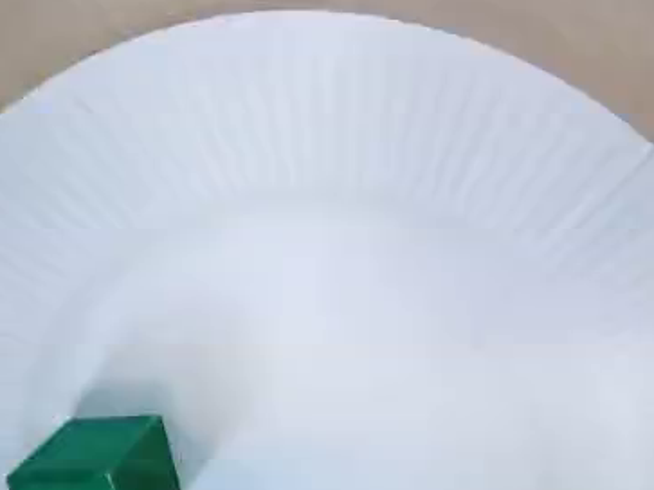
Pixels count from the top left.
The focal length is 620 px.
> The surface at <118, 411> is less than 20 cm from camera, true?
Yes
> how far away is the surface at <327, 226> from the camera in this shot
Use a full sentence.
Looking through the camera, the surface at <327, 226> is about 11.5 cm away.
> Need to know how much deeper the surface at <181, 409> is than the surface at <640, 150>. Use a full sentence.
Depth-wise, the surface at <181, 409> exceeds the surface at <640, 150> by 2.1 cm.
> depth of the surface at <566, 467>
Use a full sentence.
The distance between the lens and the surface at <566, 467> is 12.4 cm.
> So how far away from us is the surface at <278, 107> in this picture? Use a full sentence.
Along the camera's viewing axis, the surface at <278, 107> is 10.6 cm out.
